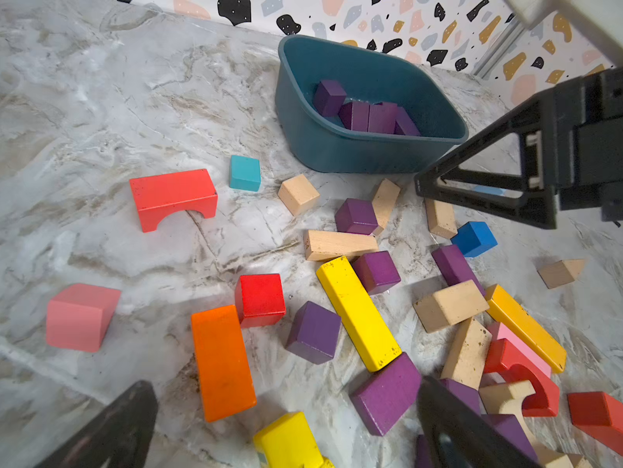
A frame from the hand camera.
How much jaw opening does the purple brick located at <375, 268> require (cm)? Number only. 3.3
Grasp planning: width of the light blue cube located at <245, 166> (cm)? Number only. 2.8
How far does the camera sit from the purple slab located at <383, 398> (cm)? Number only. 19.0
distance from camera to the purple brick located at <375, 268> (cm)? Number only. 22.5
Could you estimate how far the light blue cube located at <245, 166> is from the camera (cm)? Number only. 25.1
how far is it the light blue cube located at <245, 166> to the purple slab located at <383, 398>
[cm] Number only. 21.3
